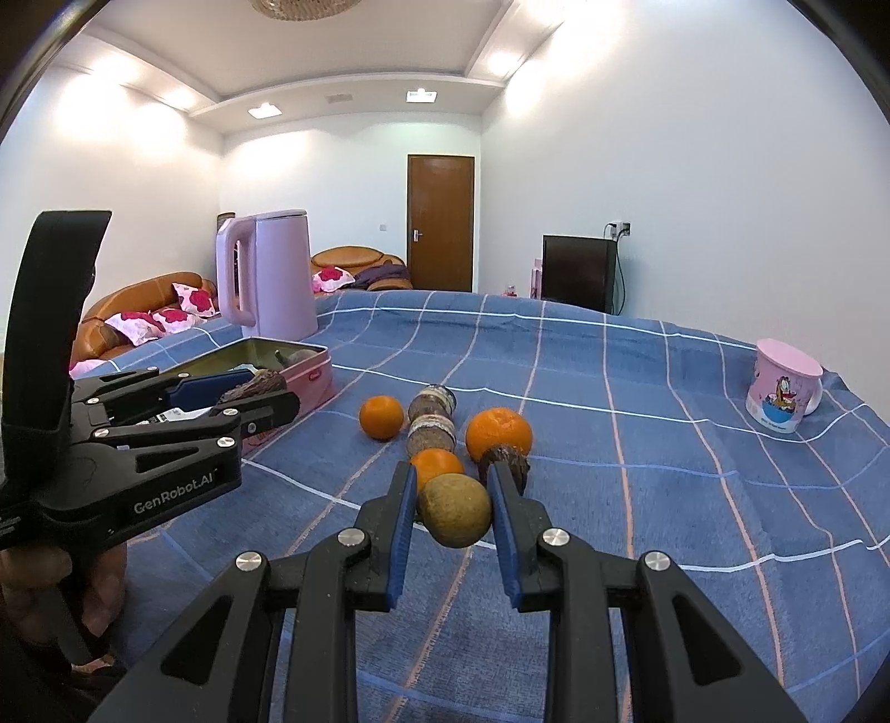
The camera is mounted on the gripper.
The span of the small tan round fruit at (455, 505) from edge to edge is 0.9 inches.
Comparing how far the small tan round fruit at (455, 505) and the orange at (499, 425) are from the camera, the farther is the orange.
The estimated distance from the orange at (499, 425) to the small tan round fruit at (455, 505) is 5.1 inches.
